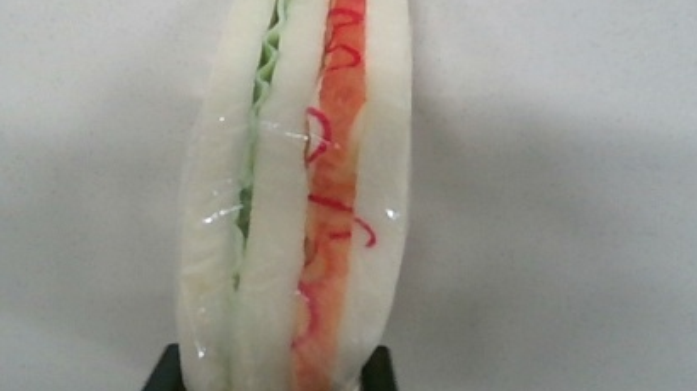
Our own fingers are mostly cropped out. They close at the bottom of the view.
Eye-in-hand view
The lateral shift required before the jaws line up with the sandwich at (x=291, y=240) is 0.4 cm to the right.
Looking through the camera, the sandwich at (x=291, y=240) is about 13.7 cm away.
In image space, the end effector points at the sandwich at (x=291, y=240) after moving up.
